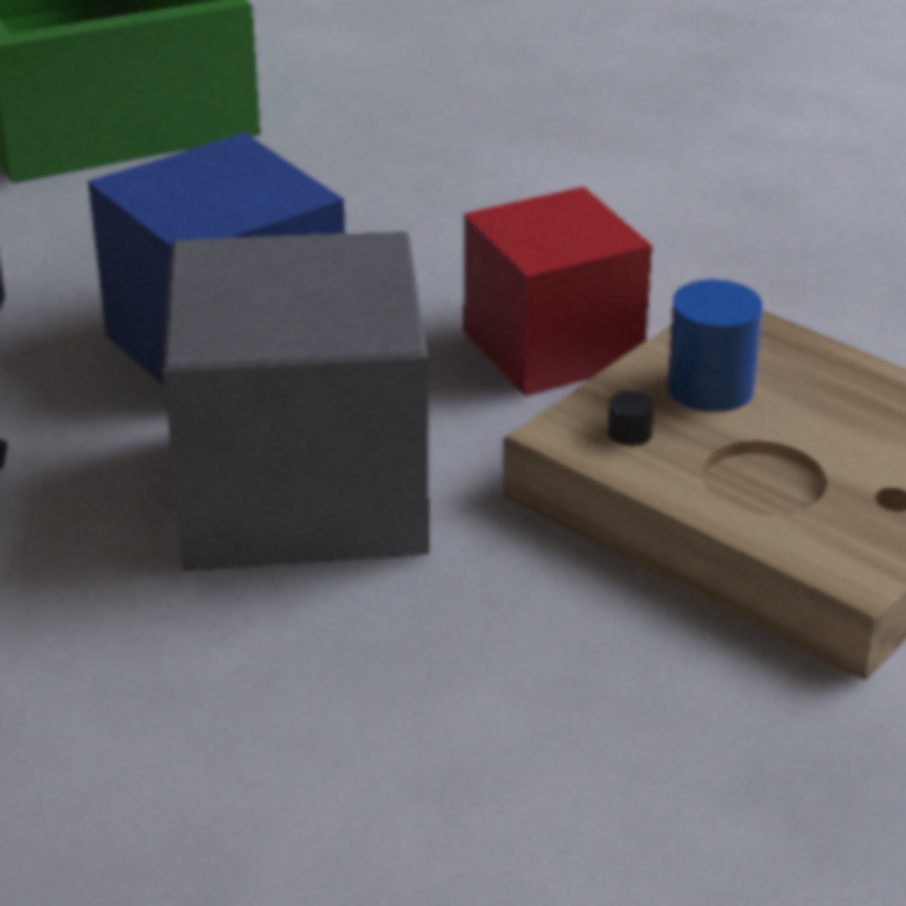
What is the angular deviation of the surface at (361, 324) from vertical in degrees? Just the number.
90

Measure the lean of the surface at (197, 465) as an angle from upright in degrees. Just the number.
0

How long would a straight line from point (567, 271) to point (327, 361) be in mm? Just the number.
73

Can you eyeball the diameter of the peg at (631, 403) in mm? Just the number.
9

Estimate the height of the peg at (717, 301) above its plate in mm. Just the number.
20

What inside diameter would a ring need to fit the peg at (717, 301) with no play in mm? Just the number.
17

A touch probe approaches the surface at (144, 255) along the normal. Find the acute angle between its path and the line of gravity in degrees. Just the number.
90

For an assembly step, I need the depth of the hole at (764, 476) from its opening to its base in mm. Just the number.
3

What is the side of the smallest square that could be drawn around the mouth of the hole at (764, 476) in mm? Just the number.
23

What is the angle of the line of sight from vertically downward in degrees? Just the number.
54

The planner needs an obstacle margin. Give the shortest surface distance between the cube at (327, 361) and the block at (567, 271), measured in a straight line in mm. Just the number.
24

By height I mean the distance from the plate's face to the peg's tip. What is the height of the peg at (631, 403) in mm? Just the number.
7

